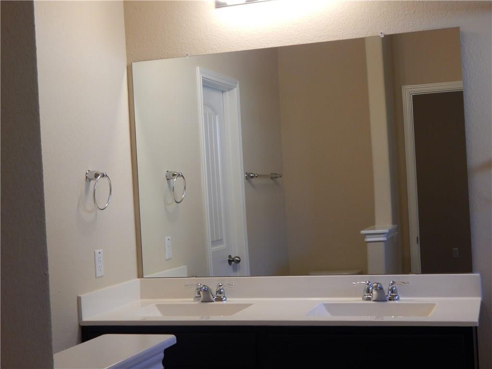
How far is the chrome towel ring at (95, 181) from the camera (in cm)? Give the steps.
Edge pixels: (88, 169), (103, 210)
Actual size: about 18.2 cm
Size in pixels = sqrt((103 - 88)^2 + (210 - 169)^2) = 44 px
Focal length: about 770 px
Distance from the camera = focal length * actual size / size in pixels = 770 * 18.2 / 44 = 318.5 cm
